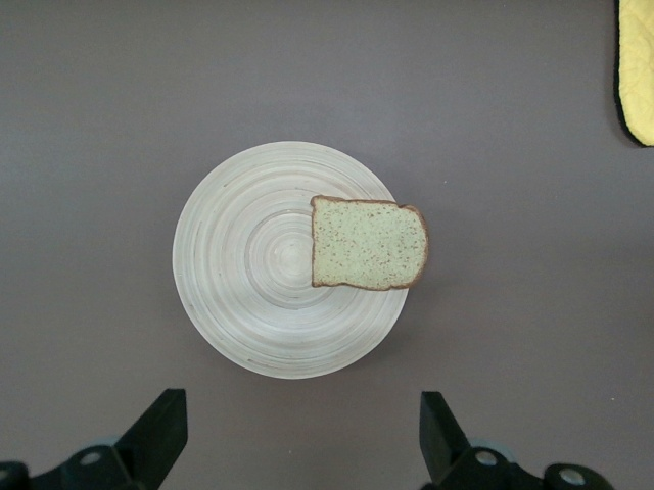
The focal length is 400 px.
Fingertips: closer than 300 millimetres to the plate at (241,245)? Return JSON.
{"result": false}
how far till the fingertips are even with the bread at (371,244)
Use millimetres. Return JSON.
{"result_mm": 318}
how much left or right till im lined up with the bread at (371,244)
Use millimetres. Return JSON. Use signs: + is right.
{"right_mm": 59}
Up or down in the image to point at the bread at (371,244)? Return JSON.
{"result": "up"}
